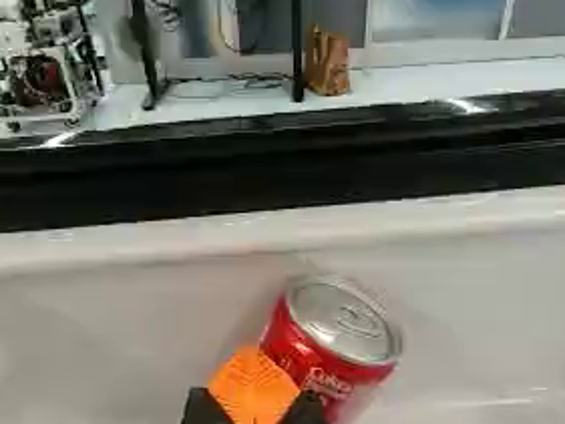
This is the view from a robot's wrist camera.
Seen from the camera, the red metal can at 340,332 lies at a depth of 18 centimeters.
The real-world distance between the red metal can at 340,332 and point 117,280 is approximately 9 centimeters.
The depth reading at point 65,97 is 258 centimeters.
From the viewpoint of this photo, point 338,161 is 17 centimeters away.
